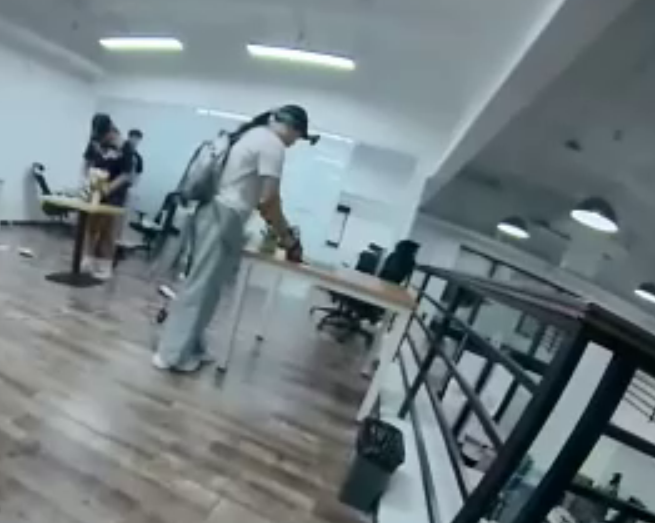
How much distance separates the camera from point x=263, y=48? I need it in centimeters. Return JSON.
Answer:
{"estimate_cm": 441.5}
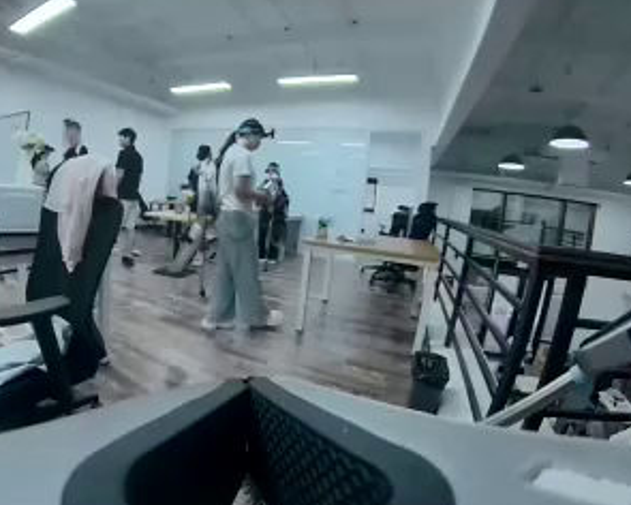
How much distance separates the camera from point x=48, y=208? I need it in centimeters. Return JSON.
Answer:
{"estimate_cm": 105.1}
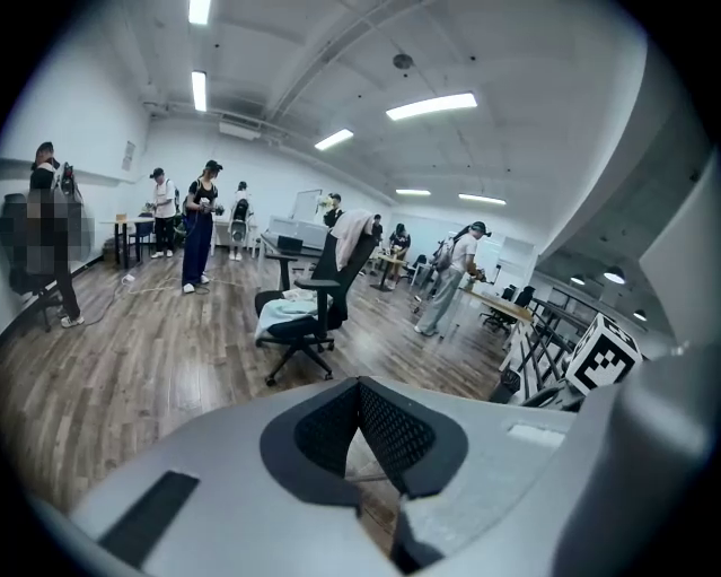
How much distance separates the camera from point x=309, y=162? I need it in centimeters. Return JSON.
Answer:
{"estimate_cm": 411.5}
